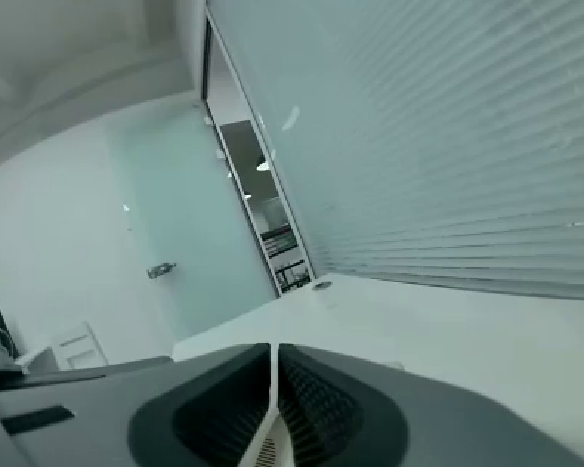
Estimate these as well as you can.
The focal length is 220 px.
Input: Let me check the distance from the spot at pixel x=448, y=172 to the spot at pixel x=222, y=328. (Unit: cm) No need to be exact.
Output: Close to 69 cm.
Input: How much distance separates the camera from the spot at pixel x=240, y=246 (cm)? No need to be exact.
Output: Around 171 cm.
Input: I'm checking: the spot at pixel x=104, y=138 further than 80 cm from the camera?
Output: Yes.
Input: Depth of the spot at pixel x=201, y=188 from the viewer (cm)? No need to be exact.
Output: Depth: 164 cm.
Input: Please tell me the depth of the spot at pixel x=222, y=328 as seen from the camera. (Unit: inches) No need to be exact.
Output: 25 in, roughly.
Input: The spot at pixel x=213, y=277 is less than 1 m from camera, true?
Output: No.
